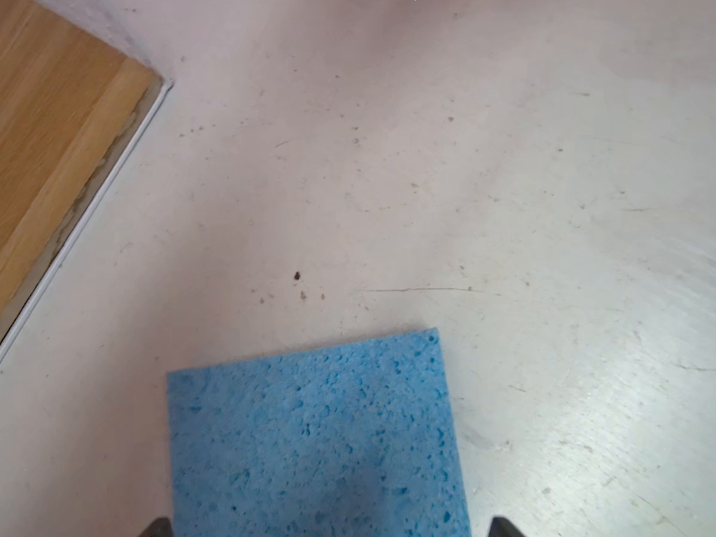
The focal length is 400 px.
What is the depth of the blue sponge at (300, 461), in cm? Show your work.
True size ≈ 12.1 cm
Edge pixels: (173, 482), (454, 436)
Size in pixels = √((454 - 173)² + (482 - 436)²) = 285 px
Depth = focal length × true size / size in pixels = 400 × 12.1 / 285 = 17.0 cm
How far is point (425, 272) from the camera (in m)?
0.18
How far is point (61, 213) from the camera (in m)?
0.21
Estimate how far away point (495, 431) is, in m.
0.17
